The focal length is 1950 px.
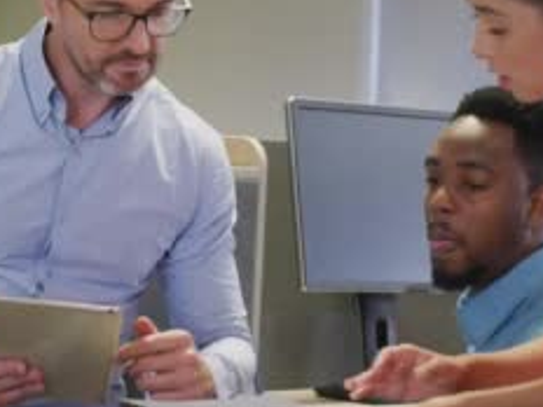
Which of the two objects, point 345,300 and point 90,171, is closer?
point 90,171

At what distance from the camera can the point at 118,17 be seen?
1970mm

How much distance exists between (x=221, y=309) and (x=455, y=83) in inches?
290

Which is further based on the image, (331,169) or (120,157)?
(331,169)

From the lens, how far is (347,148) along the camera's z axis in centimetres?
309

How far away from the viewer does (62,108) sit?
200 centimetres

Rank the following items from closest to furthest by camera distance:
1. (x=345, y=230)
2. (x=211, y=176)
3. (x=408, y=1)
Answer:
(x=211, y=176) → (x=345, y=230) → (x=408, y=1)

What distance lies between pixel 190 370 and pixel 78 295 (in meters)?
0.15

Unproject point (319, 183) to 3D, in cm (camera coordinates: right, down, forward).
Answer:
(7, -3, 303)

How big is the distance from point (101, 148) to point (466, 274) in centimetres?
48

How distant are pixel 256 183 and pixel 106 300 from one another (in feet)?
2.91

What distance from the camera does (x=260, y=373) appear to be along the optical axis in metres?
3.00

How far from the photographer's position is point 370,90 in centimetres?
967

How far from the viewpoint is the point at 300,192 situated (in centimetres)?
299

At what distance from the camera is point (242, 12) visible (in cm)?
1023

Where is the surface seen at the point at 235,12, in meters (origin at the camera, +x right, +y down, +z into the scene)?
(-0.19, -1.01, 10.28)

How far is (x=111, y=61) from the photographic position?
6.47 ft

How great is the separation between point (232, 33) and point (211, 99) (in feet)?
1.20

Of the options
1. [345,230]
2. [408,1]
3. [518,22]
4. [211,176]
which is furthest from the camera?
[408,1]

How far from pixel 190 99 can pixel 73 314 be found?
8702 mm

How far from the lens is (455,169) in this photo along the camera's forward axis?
2292 mm

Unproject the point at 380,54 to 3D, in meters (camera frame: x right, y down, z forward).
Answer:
(0.54, -0.73, 9.67)
